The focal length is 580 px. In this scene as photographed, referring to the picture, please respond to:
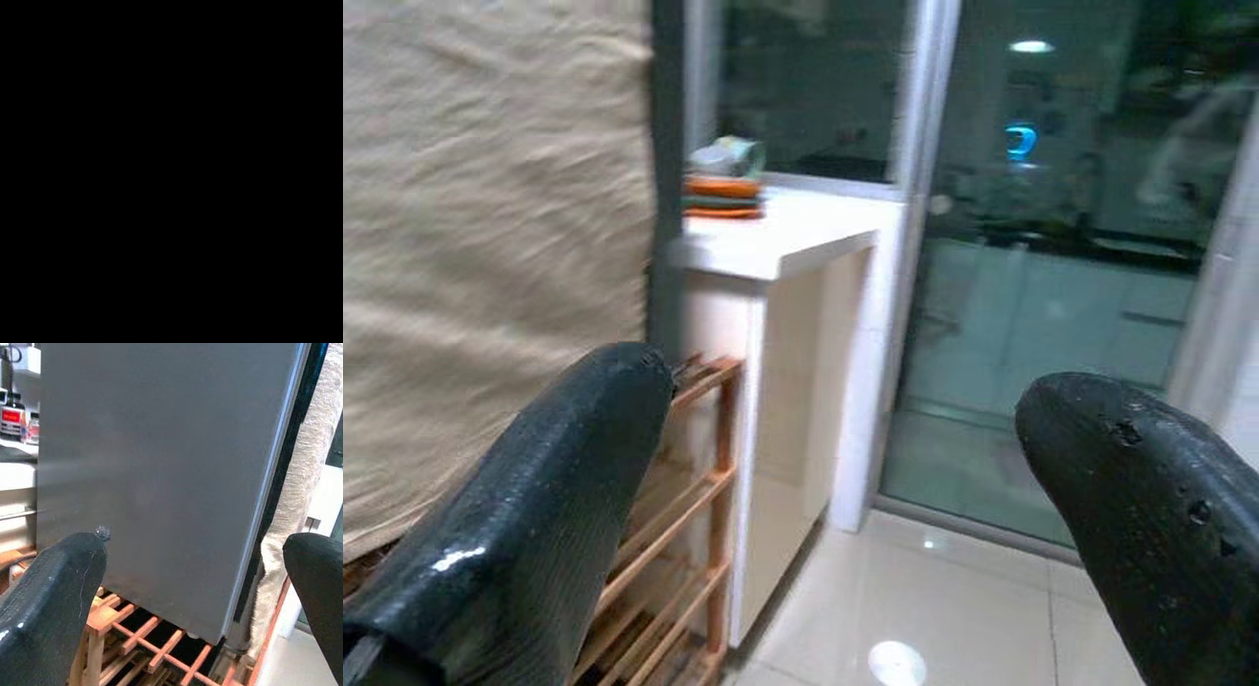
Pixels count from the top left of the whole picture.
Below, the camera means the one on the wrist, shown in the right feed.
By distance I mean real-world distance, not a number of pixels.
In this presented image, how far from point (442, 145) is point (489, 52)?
2.85 inches

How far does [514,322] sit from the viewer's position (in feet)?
1.451

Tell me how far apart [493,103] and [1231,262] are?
1192 millimetres

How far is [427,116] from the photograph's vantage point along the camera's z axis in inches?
14.34

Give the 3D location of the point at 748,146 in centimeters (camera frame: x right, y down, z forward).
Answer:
(-7.9, -34.2, 103.4)

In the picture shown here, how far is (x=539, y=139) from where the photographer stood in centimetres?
43.4

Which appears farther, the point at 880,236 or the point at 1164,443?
the point at 880,236

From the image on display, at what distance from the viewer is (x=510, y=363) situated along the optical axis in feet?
1.460

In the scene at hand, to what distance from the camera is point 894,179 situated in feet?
3.855

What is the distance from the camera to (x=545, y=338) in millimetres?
472

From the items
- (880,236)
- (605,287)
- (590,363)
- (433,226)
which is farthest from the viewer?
(880,236)

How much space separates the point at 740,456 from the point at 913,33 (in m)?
0.851

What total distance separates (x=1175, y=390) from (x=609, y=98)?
117.4cm

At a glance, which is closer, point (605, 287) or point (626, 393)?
point (626, 393)

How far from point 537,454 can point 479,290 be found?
40.5 centimetres

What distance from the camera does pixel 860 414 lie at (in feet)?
4.034

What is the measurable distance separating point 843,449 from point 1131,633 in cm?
120.1

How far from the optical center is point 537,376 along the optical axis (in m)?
0.471

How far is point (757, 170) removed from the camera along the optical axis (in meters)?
1.064

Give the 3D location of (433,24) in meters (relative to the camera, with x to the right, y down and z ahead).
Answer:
(-0.219, -0.191, 0.356)

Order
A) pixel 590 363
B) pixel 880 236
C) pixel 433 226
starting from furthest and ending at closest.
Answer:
pixel 880 236
pixel 433 226
pixel 590 363

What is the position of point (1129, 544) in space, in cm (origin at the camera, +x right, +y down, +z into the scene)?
(4.4, 2.7, 7.5)
